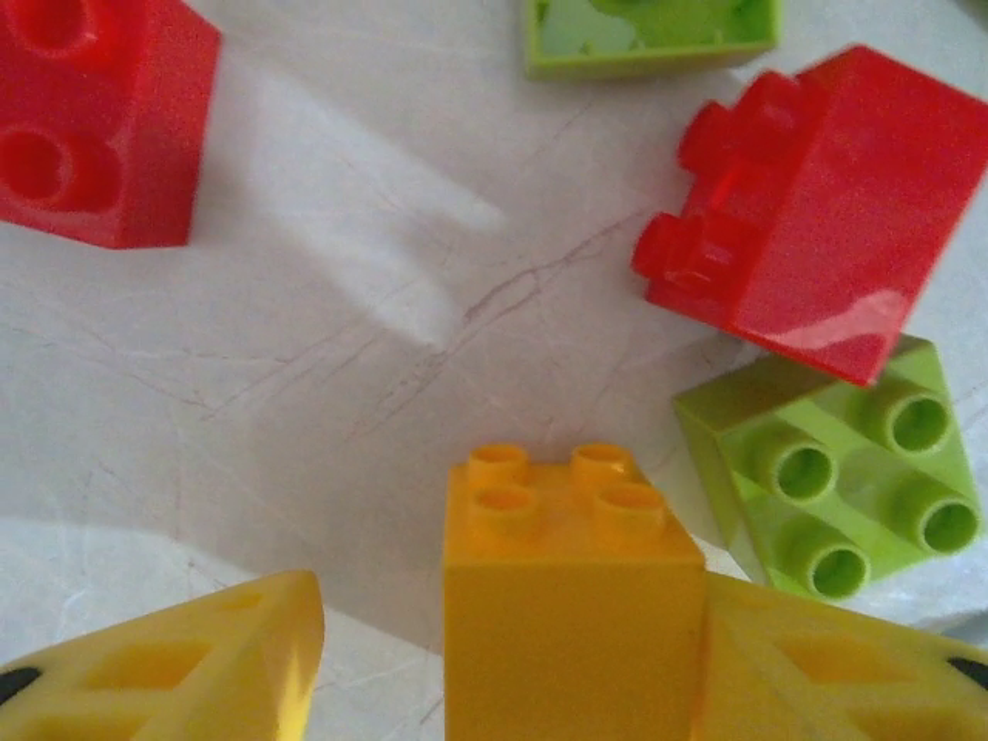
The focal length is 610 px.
Prompt: Consider two statements: the green lego seen at x=842, y=471 is to the right of the yellow lego seen at x=571, y=604, and the green lego seen at x=842, y=471 is to the left of the yellow lego seen at x=571, y=604. Which statement fails, the first claim or the second claim?
A) the first claim
B) the second claim
Response: B) the second claim

Prompt: To slide the yellow lego seen at x=571, y=604 away from the green lego seen at x=842, y=471, which way do I push it, left or right, from the camera's view?
A) left
B) right
Response: A) left

Prompt: Scanning upward from the bottom edge of the image, which of the red lego seen at x=818, y=209 or the yellow lego seen at x=571, y=604 do you hit last?
A) the red lego
B) the yellow lego
Response: A) the red lego

